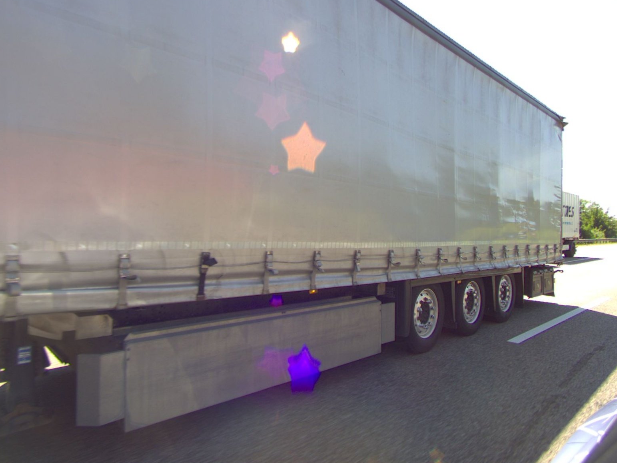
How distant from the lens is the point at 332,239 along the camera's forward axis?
11.3ft

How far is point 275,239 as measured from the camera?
3004 millimetres

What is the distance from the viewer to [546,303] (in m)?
8.58

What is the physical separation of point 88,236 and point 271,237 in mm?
1305

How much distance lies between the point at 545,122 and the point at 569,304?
11.6ft

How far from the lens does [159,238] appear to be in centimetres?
236

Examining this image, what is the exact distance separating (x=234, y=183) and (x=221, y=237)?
47 cm

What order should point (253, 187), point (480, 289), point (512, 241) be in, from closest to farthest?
1. point (253, 187)
2. point (480, 289)
3. point (512, 241)

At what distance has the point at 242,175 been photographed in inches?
114

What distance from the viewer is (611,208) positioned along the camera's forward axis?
81.4 m

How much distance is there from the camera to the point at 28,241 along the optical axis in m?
1.86

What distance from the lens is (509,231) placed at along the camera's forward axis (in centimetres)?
670

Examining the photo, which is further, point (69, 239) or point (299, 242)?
point (299, 242)

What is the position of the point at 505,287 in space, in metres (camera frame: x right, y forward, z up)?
(3.17, 6.76, -0.87)

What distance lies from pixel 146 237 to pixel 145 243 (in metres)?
0.03

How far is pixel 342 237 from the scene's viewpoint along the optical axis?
352 centimetres

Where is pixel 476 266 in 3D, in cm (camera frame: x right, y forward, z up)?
(230, 574, -46)

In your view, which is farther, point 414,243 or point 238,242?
point 414,243

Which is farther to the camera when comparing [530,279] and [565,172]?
[565,172]

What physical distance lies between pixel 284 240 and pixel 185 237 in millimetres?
844

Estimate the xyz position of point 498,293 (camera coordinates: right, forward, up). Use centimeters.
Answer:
(301, 665, -95)

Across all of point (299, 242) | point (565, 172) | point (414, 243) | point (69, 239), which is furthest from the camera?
point (565, 172)

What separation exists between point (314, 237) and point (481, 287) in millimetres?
3919
